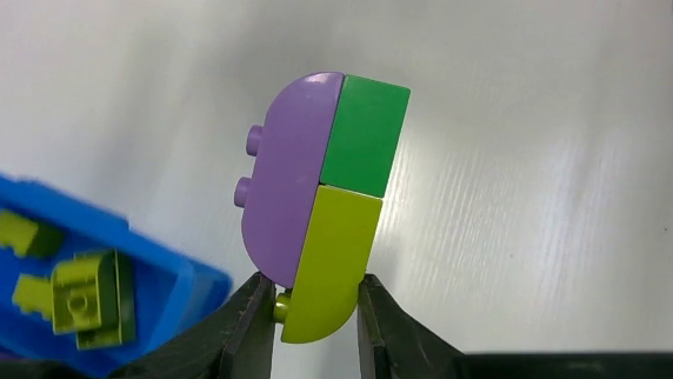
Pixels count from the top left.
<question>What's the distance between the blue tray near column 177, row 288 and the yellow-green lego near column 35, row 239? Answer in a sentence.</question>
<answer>Measured point to point, the blue tray near column 177, row 288 and the yellow-green lego near column 35, row 239 are 5.5 in apart.</answer>
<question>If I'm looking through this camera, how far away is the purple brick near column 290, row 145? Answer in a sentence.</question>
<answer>The purple brick near column 290, row 145 is at a depth of 5.1 in.</answer>
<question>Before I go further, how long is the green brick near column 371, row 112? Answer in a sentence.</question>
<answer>The actual length of the green brick near column 371, row 112 is close to 1.2 in.</answer>
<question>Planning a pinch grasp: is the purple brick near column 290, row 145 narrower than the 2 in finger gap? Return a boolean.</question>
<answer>True</answer>
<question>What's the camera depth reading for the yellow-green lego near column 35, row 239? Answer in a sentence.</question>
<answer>The yellow-green lego near column 35, row 239 has a depth from the camera of 12.3 in.</answer>
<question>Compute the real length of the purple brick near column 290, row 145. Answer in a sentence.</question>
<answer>From one end to the other, the purple brick near column 290, row 145 is roughly 2.2 in.</answer>
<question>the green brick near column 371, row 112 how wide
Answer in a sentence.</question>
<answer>A grasp on the green brick near column 371, row 112 requires a jaw opening of about 0.7 in.</answer>
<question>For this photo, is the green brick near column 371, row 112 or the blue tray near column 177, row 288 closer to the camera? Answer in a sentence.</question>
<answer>Between the green brick near column 371, row 112 and the blue tray near column 177, row 288, the lens is nearest to the green brick.</answer>
